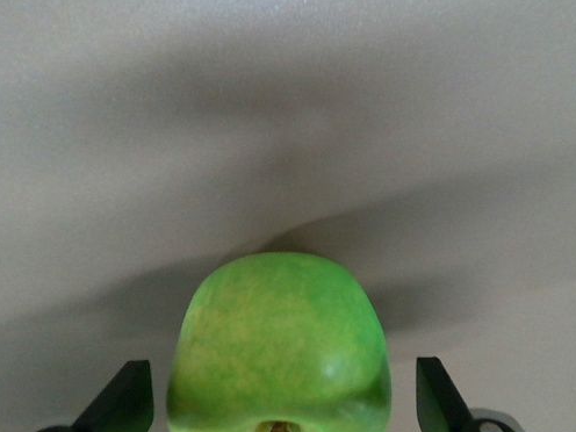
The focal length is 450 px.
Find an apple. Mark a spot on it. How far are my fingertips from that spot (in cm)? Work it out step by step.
Where the fingertips would meet: at (284, 367), depth ≈ 16.4 cm
Apple: at (279, 394), depth ≈ 13.3 cm
Forward = object depth − fingertip depth = 13.3 − 16.4 = -3.1 cm
Right of the fingertips ≈ 0.0 cm
Down from the fingertips ≈ -0.3 cm
Total distance = √(forward² + right² + down²) = √((-3.1)² + 0.0² + (-0.3)²) = 3.1 cm
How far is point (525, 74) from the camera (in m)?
0.160
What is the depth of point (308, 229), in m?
0.182
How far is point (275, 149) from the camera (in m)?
0.168
